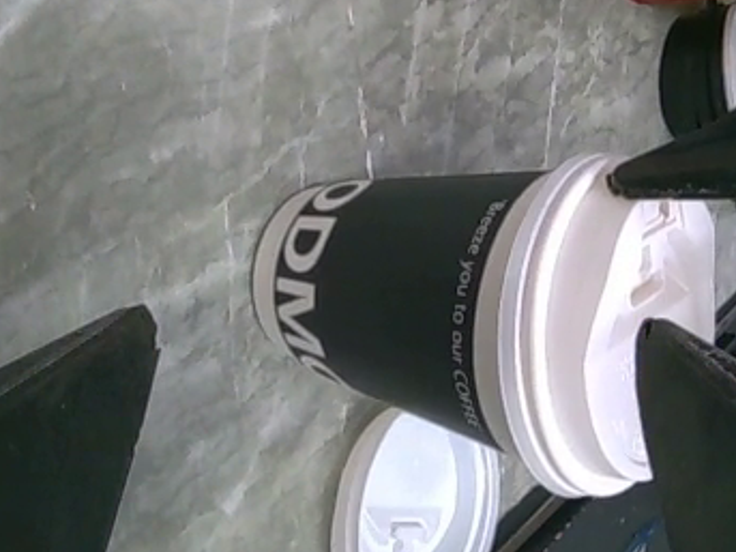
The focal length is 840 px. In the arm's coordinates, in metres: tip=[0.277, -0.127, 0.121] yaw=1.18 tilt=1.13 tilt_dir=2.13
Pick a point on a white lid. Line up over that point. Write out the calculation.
White lid: pixel (415, 518)
Spot straight below the gripper: (68, 281)
Offset right in the image ≈ 0.140 m
Offset up in the image ≈ -0.104 m
Image right, in the arm's axes = (cos(yaw), sin(yaw)) = (cos(1.18), sin(1.18)) = (0.381, 0.925)
Image up, in the arm's axes = (-sin(yaw), cos(yaw)) = (-0.925, 0.381)
Move = offset right × image right + offset up × image up = 0.140 × (0.381, 0.925) + (-0.104) × (-0.925, 0.381) = (0.150, 0.090) m
New position = tip + move = (0.277, -0.127) + (0.150, 0.090) = (0.427, -0.037) m
Length of the move = √(0.150² + 0.090²) = 0.175 m
Lined up already (within 0.02 m)? 0.175 ≥ 0.02, so no
